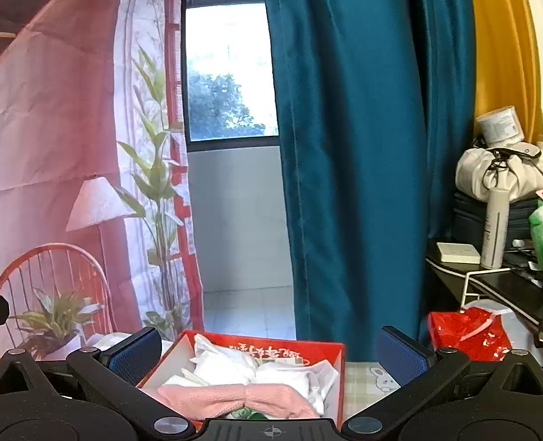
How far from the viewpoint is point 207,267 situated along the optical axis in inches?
90.05

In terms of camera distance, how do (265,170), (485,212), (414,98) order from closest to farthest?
(414,98)
(485,212)
(265,170)

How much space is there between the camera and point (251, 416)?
1.326 ft

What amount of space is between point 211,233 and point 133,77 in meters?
1.452

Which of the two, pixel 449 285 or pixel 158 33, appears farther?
pixel 158 33

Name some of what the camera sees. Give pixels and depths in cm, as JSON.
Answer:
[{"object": "red box", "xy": [339, 366], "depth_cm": 48.2}, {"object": "cluttered black shelf", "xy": [505, 282], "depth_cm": 46.3}, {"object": "pink cloth", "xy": [236, 402], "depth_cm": 40.5}, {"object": "red bag", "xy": [469, 335], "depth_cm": 41.0}]

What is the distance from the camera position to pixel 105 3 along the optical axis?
70.8cm

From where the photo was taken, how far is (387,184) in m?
0.556

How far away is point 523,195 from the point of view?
0.512m

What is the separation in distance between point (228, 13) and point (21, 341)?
237.6 cm

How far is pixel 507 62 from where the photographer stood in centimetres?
67.3

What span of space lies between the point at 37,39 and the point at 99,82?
0.244m

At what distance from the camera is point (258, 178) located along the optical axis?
2.179m

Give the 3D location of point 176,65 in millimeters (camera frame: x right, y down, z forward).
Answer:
(-354, -591, 1115)

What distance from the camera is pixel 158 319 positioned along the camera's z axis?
103.9cm

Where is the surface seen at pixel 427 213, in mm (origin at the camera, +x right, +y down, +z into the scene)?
(285, -18, 555)

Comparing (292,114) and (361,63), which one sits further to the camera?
(292,114)

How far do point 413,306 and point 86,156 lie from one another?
84.0cm
